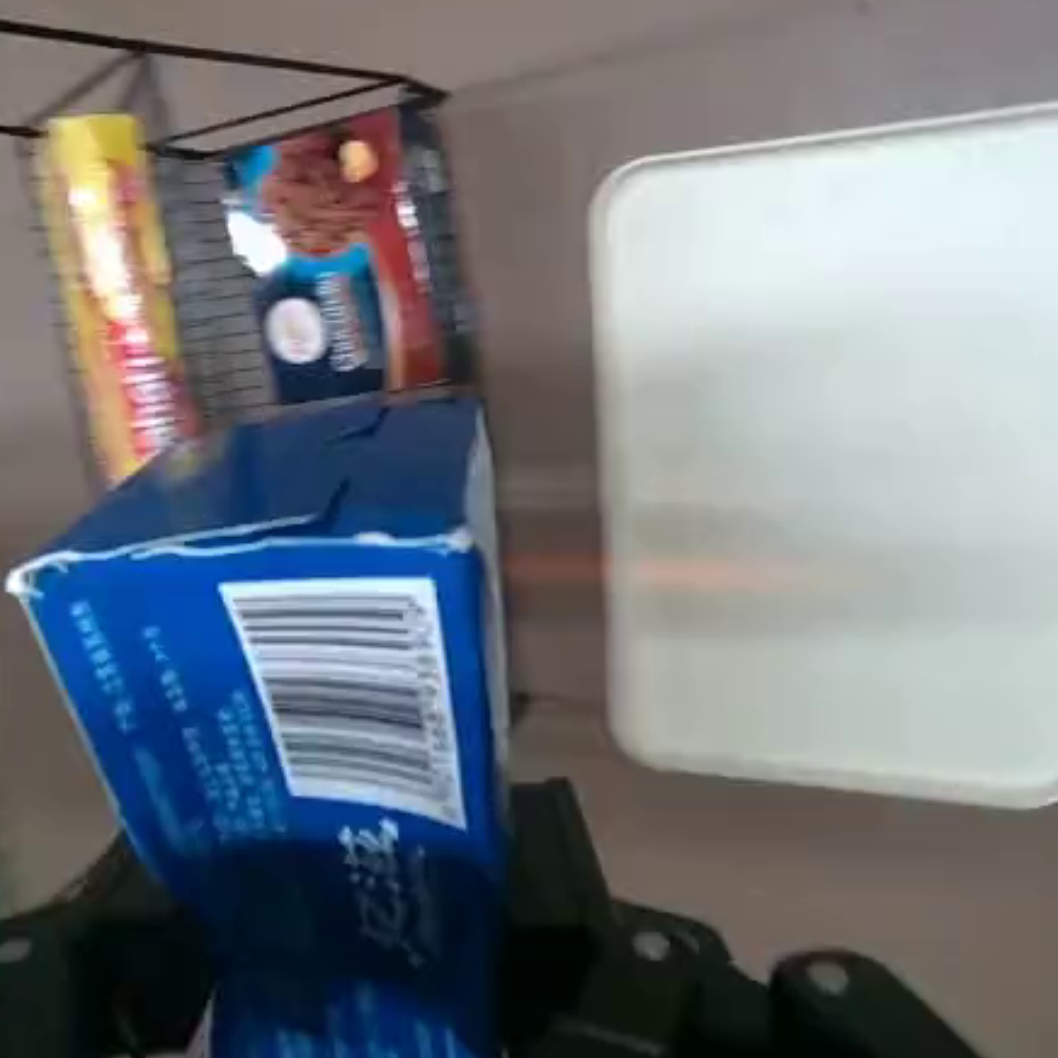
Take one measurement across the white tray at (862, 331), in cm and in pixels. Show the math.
True size ≈ 38.0 cm
Edges: (816, 783), (877, 128)
Size in pixels = √((877 - 816)² + (783 - 128)²) = 658 px
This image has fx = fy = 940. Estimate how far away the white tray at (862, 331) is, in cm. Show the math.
Depth = focal length × true size / size in pixels = 940 × 38.0 / 658 = 54.3 cm
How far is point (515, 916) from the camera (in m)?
0.108
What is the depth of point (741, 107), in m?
0.507
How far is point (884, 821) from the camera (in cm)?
57.4
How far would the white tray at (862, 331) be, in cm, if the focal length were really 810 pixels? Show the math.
Depth = focal length × true size / size in pixels = 810 × 38.0 / 658 = 46.8 cm
